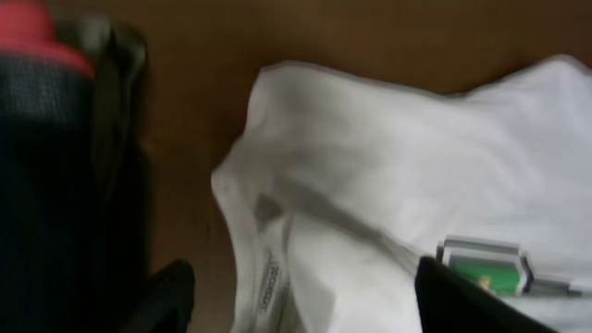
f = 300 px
In 3D, how far are the fingertips from the white fabric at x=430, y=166? Report lengths in inches. 8.2
